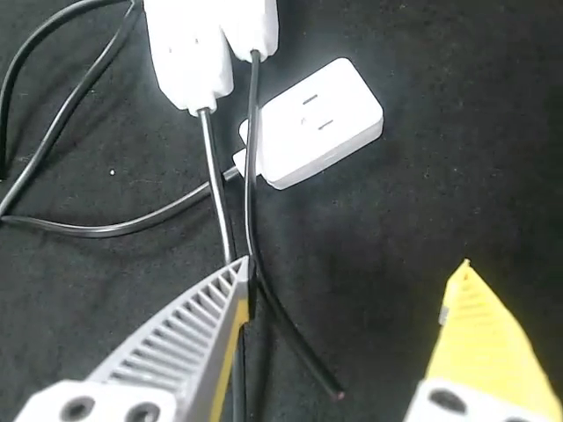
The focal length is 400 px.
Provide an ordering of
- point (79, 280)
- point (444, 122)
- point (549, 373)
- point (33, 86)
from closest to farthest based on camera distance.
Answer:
point (549, 373), point (444, 122), point (79, 280), point (33, 86)

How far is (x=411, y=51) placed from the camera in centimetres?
16.4

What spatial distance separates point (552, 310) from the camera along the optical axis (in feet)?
0.447

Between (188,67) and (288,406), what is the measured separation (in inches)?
5.21

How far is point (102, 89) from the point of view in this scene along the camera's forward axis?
0.193 m

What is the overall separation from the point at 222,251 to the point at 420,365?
85 mm

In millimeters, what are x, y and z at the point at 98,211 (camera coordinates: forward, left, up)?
(181, 79, -3)

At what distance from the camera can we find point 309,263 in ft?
0.514

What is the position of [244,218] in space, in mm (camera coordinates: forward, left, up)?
(163, 12, -5)

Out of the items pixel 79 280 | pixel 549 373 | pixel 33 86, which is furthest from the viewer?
pixel 33 86

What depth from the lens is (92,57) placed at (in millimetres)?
198

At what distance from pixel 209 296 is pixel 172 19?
4.48 inches

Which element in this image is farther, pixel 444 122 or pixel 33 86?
pixel 33 86

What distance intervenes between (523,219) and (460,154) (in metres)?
0.032

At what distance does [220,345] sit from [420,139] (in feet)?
0.361

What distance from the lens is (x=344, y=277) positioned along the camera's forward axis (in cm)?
15.3

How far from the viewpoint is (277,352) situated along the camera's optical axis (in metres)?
0.153

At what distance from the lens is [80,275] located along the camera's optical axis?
177 mm

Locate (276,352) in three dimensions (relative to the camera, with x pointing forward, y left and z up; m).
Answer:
(0.153, -0.002, -0.056)

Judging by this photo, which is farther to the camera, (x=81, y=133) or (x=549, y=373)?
(x=81, y=133)

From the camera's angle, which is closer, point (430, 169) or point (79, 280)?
point (430, 169)

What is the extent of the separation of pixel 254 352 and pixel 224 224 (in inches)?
1.99

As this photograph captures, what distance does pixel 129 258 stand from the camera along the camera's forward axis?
0.173 m
